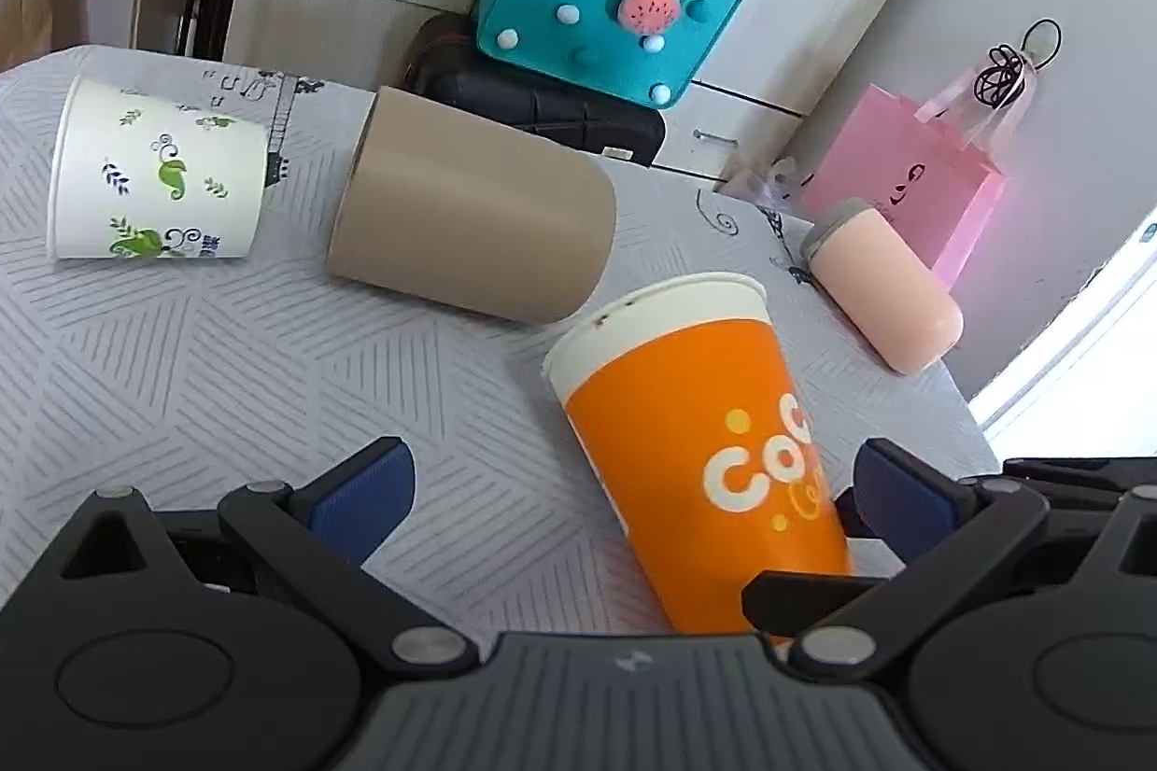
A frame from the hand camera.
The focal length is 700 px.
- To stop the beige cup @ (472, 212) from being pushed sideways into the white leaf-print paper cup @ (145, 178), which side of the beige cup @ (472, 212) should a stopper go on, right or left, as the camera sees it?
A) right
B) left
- B)
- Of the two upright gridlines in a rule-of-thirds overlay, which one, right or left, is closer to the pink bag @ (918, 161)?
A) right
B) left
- A)
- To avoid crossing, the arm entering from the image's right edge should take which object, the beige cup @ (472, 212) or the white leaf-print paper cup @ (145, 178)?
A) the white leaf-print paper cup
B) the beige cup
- B)
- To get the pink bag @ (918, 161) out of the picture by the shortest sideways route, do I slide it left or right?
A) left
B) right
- B)
